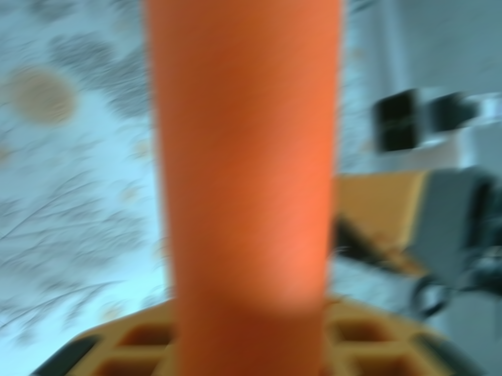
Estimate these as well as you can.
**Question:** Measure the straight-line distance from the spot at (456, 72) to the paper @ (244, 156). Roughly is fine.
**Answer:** 75 cm

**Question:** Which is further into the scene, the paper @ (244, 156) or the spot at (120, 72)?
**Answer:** The spot at (120, 72)

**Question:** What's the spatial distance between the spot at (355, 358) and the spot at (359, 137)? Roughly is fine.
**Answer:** 62 cm

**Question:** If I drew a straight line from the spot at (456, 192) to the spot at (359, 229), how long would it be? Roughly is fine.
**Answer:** 5 cm

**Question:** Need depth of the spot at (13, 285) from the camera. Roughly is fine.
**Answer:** 19 cm

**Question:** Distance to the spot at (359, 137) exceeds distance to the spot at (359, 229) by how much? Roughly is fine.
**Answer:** 48 cm

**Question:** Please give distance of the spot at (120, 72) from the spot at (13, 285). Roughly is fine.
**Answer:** 17 cm

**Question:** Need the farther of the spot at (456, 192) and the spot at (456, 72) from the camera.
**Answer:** The spot at (456, 72)

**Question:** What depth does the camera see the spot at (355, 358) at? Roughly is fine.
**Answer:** 6 cm

